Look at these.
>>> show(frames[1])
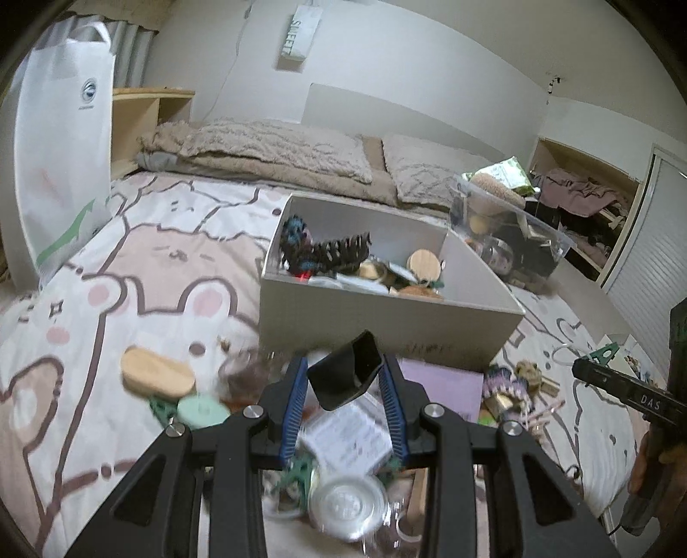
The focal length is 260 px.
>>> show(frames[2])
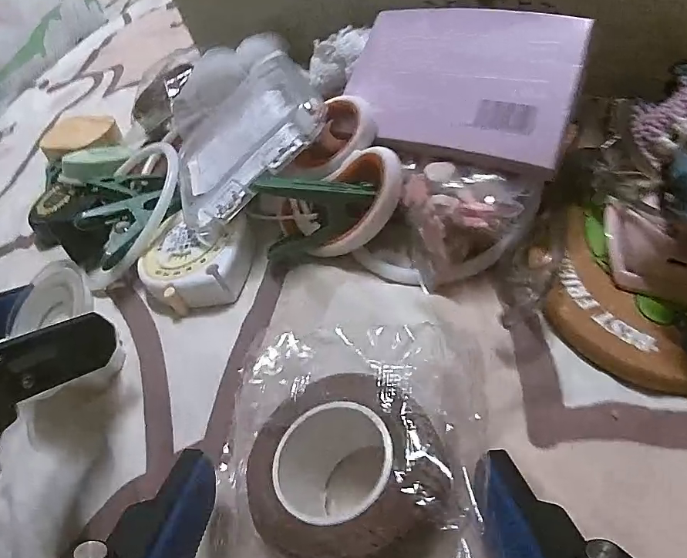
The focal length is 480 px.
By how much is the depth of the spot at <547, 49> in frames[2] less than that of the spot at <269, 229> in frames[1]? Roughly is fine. 40 cm
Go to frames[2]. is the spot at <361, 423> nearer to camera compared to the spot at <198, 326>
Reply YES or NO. YES
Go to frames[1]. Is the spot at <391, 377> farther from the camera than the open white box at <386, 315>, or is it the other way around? the open white box at <386, 315>
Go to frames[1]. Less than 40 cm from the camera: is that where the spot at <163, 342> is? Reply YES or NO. YES
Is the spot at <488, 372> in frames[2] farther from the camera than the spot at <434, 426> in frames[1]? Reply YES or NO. YES
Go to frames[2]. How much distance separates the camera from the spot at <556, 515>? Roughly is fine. around 8 cm
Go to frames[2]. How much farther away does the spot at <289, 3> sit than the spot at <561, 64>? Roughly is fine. around 9 cm
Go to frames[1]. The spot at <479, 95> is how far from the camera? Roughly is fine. around 99 cm
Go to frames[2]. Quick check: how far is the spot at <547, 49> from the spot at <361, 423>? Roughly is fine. around 14 cm
